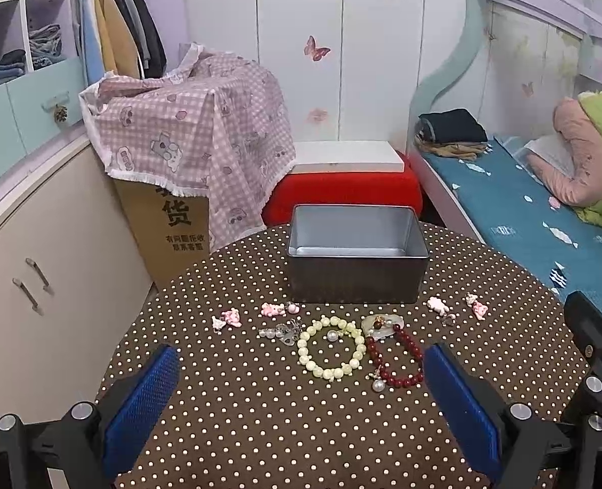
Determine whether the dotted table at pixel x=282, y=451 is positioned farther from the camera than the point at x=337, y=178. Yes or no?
no
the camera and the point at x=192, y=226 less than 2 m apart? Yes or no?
yes
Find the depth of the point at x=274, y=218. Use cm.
Around 148.2 cm.
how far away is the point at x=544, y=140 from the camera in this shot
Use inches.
The camera is 45.5 in from the point at x=544, y=140.
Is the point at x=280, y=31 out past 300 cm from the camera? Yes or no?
no
